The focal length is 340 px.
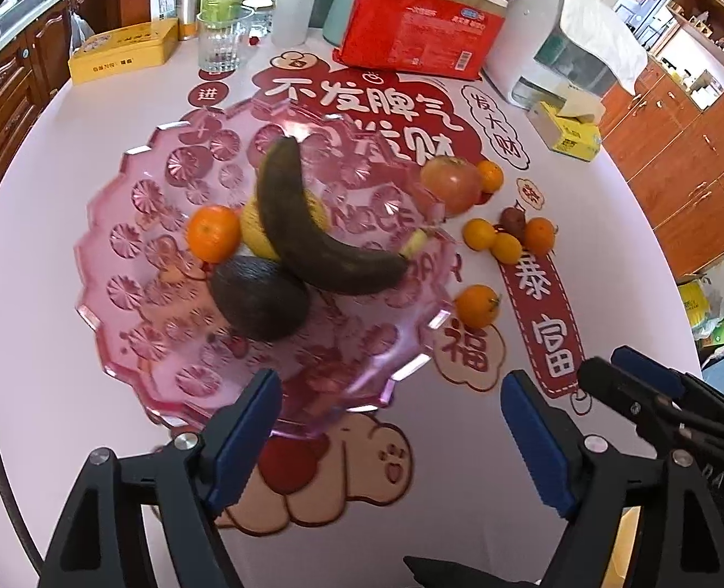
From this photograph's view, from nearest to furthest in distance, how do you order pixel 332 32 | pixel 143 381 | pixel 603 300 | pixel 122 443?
pixel 143 381 < pixel 122 443 < pixel 603 300 < pixel 332 32

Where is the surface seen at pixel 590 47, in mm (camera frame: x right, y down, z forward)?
(383, -426, 354)

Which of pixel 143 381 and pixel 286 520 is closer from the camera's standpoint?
pixel 143 381

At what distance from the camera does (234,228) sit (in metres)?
0.240

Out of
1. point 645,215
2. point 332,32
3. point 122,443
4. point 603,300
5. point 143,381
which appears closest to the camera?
point 143,381

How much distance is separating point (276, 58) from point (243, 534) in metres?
0.582

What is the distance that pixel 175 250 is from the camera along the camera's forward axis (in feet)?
0.806

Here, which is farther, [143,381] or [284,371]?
[284,371]

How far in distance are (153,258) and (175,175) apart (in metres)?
0.075

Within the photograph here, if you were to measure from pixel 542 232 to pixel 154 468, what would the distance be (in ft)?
1.275

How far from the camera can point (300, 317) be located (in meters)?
0.221

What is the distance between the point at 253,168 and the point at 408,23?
1.129 feet

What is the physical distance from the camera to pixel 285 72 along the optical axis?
0.398 metres

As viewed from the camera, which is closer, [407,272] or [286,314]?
[286,314]

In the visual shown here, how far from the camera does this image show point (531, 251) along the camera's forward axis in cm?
35.3

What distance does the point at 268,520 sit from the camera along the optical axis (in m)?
0.194

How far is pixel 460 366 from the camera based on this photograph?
0.923 ft

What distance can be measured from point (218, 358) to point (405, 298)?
138mm

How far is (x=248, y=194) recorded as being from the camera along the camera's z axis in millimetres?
285

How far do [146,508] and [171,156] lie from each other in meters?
0.279

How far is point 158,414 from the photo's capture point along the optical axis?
147 millimetres

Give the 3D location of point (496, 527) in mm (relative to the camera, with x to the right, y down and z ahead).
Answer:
(114, 207, 225)

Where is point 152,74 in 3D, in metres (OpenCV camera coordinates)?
(-0.319, -0.317, 0.342)
